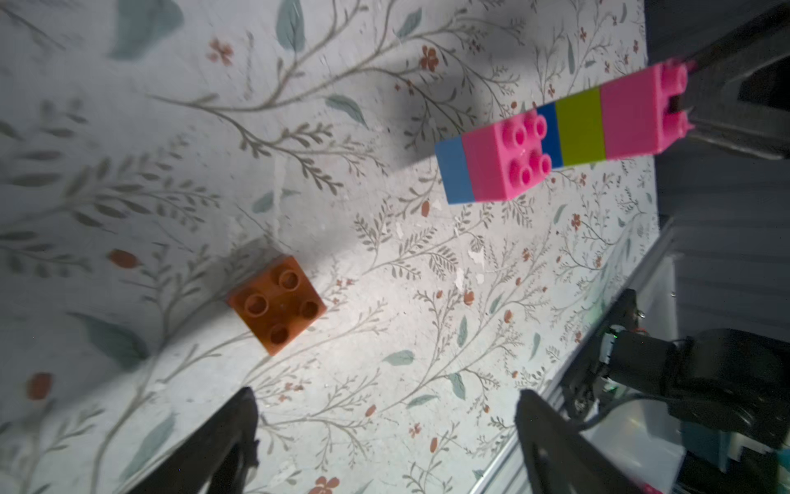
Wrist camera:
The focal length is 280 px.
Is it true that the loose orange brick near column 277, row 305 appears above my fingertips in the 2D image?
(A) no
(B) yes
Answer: B
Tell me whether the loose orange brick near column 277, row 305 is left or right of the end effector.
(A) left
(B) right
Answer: A
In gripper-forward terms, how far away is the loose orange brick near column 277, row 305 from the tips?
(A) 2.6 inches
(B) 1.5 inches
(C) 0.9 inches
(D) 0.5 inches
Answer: B
